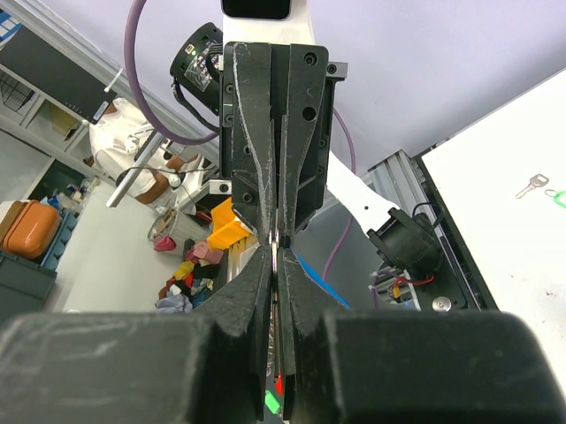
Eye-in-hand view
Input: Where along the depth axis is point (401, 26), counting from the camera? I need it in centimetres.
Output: 60.7 centimetres
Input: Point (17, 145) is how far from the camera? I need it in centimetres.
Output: 256.9 centimetres
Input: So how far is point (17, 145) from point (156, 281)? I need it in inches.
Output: 57.2 inches
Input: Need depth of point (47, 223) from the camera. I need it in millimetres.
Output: 2125 millimetres
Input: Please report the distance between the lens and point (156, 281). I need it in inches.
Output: 101.7 inches
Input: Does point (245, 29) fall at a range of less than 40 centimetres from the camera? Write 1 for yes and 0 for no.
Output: 1
